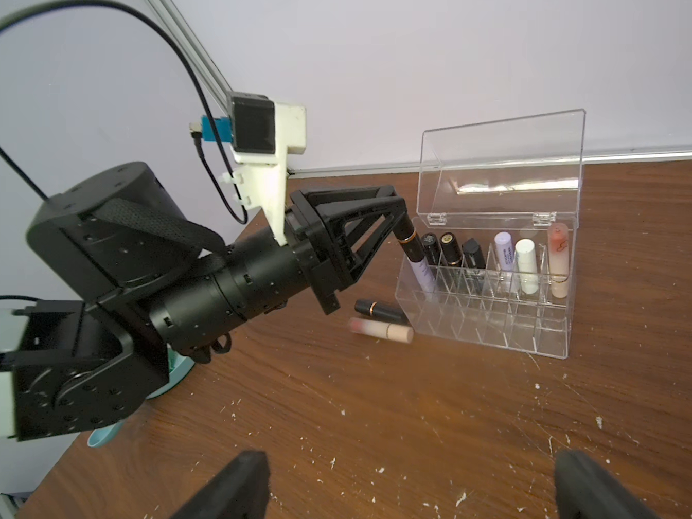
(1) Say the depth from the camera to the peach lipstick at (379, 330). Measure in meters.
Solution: ~0.444m.
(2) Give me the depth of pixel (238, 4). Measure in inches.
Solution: ~24.9in.
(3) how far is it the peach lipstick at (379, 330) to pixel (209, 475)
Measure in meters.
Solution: ~0.267m.
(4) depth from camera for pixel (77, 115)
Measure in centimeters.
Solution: ~64.0cm.
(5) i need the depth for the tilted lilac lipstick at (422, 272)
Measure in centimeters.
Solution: ~39.8cm.
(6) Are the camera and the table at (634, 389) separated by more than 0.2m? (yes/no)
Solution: Yes.
